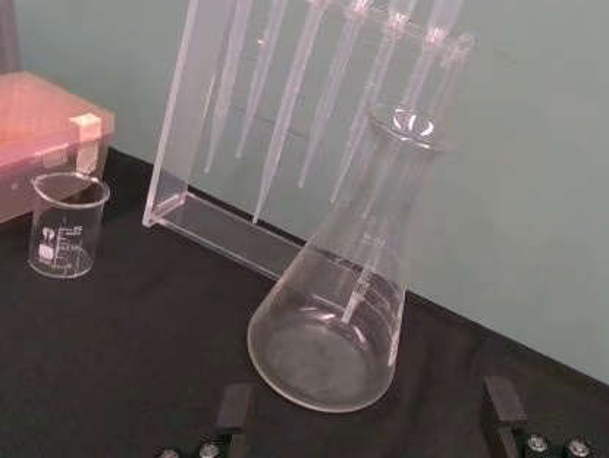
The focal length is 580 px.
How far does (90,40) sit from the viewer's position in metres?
0.765

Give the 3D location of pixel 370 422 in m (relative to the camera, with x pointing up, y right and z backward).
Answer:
(-0.103, 0.035, -0.312)

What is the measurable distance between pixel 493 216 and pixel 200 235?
37.4 cm

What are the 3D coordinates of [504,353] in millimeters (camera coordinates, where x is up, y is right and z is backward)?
(-85, 137, -396)

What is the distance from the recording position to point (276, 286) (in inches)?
12.92

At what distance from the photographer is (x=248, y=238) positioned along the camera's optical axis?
0.415 meters

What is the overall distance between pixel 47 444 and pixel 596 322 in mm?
591

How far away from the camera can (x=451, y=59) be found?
305 millimetres

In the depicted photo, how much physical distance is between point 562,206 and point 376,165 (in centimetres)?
42.5

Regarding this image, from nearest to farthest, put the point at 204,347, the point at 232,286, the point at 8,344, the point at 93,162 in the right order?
1. the point at 8,344
2. the point at 204,347
3. the point at 232,286
4. the point at 93,162

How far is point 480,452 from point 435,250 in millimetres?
390

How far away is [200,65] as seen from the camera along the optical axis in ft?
1.186

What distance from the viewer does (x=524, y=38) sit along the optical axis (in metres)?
0.562

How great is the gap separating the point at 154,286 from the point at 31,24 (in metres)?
0.612

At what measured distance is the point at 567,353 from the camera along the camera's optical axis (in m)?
0.672

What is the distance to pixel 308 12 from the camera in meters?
0.327

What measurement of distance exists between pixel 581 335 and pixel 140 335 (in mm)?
536

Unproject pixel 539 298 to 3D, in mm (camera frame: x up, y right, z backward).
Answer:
(-81, 271, -659)

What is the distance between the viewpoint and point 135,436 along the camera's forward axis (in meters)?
0.265

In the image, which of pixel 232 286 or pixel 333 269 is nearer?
pixel 333 269

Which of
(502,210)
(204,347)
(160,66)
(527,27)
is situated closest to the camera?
(204,347)

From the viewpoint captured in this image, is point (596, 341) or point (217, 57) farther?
point (596, 341)
